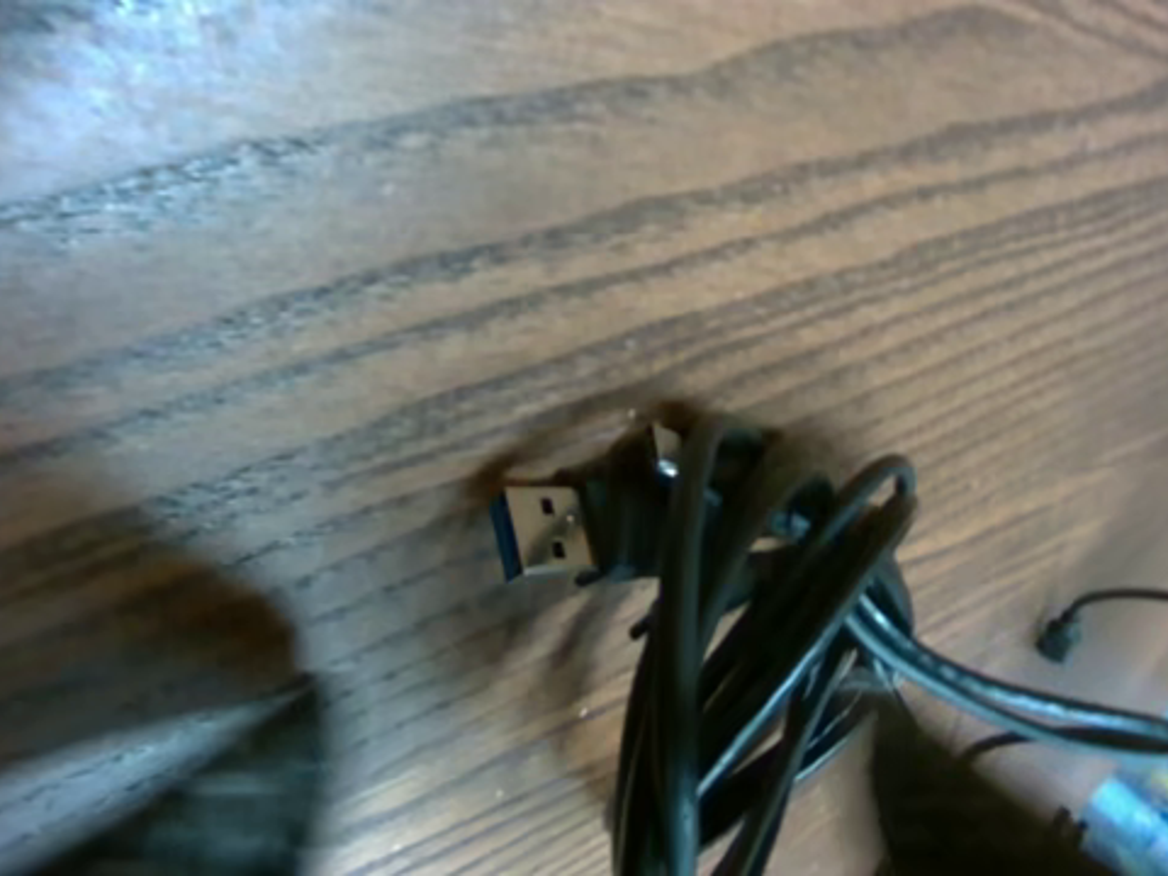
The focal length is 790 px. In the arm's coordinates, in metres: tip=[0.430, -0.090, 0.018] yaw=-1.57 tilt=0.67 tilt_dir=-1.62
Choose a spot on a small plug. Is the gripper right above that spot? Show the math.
Small plug: pixel (1062, 631)
Where the gripper would land: (483, 603)
Gap right in the picture ≈ 0.283 m
Gap up in the picture ≈ -0.161 m
Picture right, in the arm's axes = (cos(yaw), sin(yaw)) = (cos(-1.57), sin(-1.57)) = (0.001, -1.000)
Picture up, in the arm's axes = (-sin(yaw), cos(yaw)) = (1.000, 0.001)
Move = gap right × picture right + gap up × picture up = 0.283 × (0.001, -1.000) + (-0.161) × (1.000, 0.001) = (-0.161, -0.283) m
Goal = tip + move = (0.430, -0.090) + (-0.161, -0.283) = (0.269, -0.373) m
Distance to move = √((-0.161)² + (-0.283)²) = 0.326 m
Lined up (within 0.02 m)? 0.326 ≥ 0.02, so no
